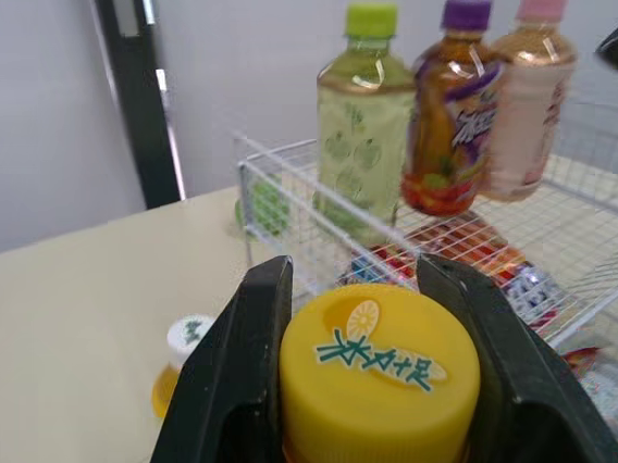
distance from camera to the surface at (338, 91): 9.6in.
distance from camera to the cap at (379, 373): 2.5in.
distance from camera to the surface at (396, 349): 2.6in.
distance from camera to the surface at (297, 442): 2.5in.
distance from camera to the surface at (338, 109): 9.8in.
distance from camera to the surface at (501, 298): 2.9in.
